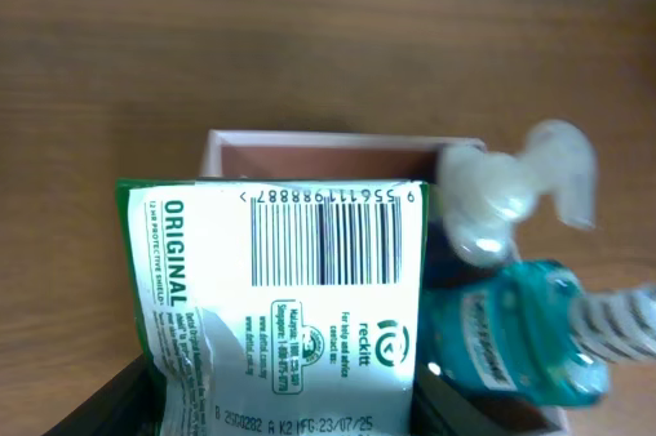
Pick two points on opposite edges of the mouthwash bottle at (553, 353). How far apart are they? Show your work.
Real size ≈ 7.2 cm
Edge pixels: (551, 403), (558, 263)
Apparent size = √((558 − 551)² + (403 − 263)²) = 140 px
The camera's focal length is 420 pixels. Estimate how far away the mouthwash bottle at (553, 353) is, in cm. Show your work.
Depth = focal length × real size / apparent size = 420 × 7.2 / 140 = 21.6 cm
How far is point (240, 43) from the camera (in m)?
0.38
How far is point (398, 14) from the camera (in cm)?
45.2
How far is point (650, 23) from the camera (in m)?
0.59
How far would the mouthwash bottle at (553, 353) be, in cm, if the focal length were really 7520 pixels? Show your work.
Depth = focal length × real size / apparent size = 7520 × 7.2 / 140 = 386.7 cm
